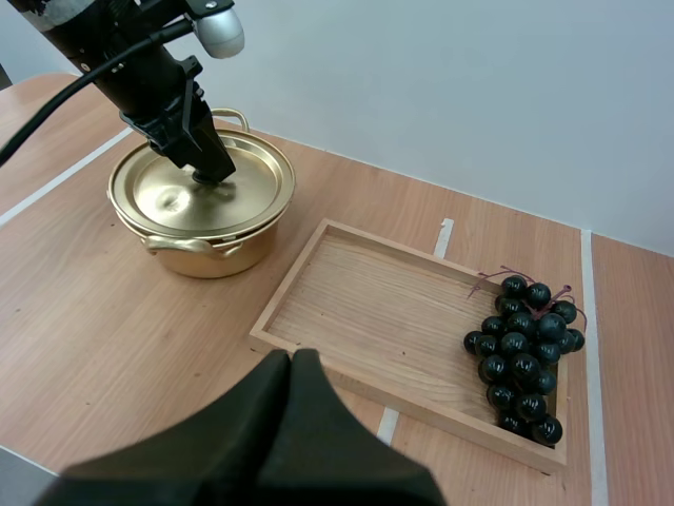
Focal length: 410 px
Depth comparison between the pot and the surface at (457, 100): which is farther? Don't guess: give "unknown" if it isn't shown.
surface at (457, 100)

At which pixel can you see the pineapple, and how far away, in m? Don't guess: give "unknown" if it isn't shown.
unknown

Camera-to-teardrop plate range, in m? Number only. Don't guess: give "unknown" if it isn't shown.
unknown

